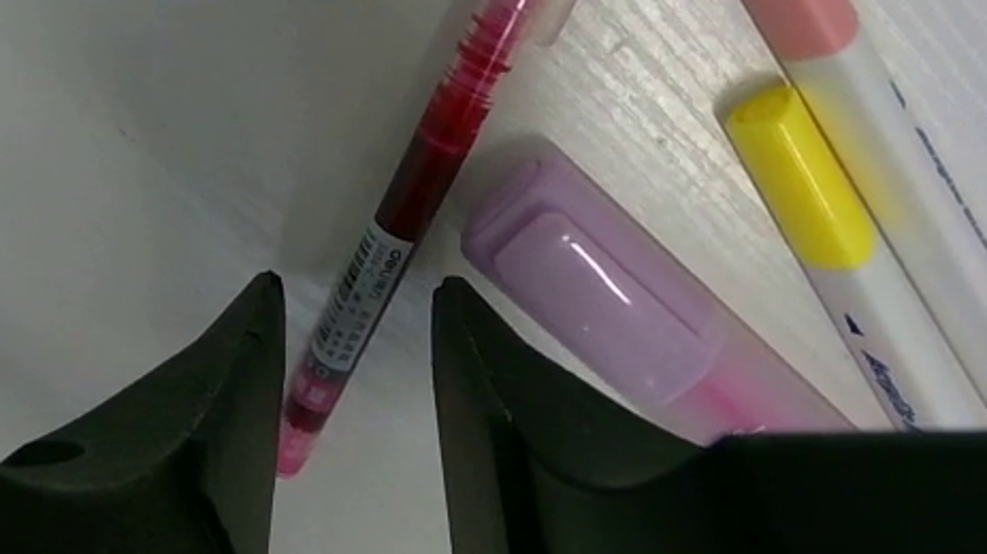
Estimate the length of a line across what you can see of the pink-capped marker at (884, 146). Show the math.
Actual span ~ 1.3 cm
Edges: (846, 170), (919, 126)
Span in pixels = sqrt((919 - 846)**2 + (170 - 126)**2) = 85 px
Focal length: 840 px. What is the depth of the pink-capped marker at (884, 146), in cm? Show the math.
Depth = focal length * actual span / span in pixels = 840 * 1.3 / 85 = 12.8 cm
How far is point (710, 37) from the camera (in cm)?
13.5
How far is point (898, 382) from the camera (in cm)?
14.8
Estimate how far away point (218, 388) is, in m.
0.09
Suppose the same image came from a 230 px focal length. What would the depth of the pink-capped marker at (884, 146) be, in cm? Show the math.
Depth = focal length * actual span / span in pixels = 230 * 1.3 / 85 = 3.5 cm
